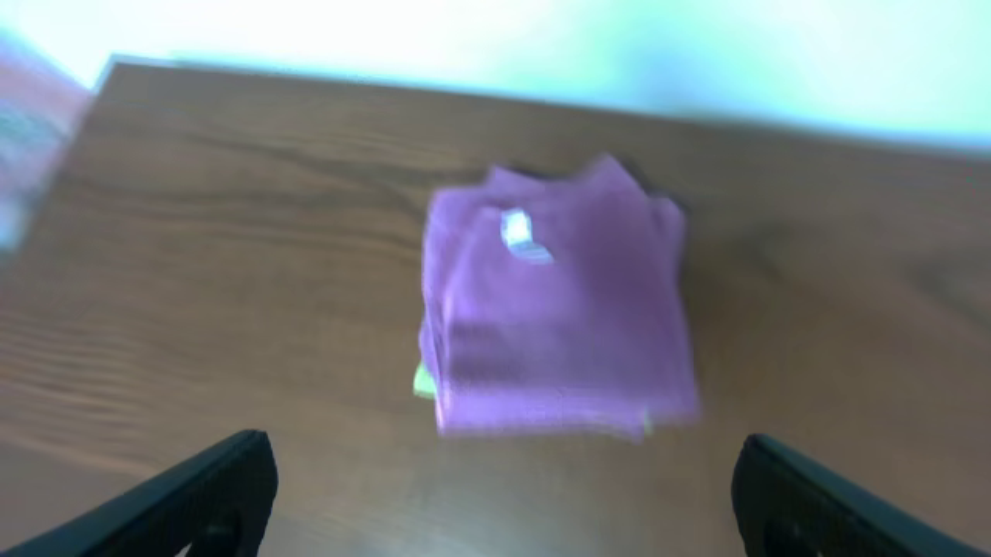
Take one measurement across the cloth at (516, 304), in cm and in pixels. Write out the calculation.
Real size ≈ 15.0 cm
Edges: (425, 312), (676, 292)
Apparent size = √((676 - 425)² + (312 - 292)²) = 252 px
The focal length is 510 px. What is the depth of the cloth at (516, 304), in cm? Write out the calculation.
Distance = focal length · real size / apparent size = 510 · 15.0 / 252 = 30.4 cm
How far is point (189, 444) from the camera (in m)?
0.35
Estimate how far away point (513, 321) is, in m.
0.30
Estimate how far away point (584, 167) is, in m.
0.39
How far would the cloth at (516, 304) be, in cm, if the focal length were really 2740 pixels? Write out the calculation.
Distance = focal length · real size / apparent size = 2740 · 15.0 / 252 = 163.1 cm
